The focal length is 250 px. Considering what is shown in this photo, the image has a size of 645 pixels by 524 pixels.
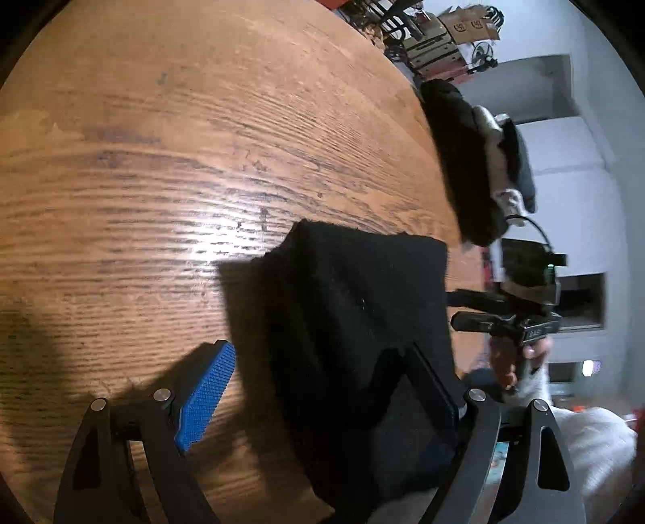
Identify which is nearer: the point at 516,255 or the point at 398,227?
the point at 516,255

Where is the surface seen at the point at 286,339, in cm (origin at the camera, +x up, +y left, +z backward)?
(-3.8, 2.0, -13.8)

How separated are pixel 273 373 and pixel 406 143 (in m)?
0.366

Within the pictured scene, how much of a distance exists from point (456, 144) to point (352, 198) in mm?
425

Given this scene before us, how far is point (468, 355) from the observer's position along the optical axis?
46.6cm

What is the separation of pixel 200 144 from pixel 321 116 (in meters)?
0.130

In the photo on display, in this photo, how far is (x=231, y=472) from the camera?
116 millimetres

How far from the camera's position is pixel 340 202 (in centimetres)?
20.9

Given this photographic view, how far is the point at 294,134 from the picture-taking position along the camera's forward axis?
18.0cm

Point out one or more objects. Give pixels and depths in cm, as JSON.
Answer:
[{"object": "folded black garment", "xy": [363, 306], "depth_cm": 13.7}, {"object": "wooden table", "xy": [161, 169], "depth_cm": 10.9}]

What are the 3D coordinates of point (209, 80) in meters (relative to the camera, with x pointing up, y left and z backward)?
(0.141, 0.082, -0.126)

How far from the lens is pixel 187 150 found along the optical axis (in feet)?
0.394

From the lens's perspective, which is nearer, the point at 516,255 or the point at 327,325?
the point at 327,325

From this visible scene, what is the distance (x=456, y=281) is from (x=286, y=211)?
1.261ft

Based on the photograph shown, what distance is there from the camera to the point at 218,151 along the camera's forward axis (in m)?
0.134

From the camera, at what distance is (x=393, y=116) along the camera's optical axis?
1.063 ft

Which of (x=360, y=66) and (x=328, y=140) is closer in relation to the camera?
(x=328, y=140)

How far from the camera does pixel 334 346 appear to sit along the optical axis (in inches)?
4.92
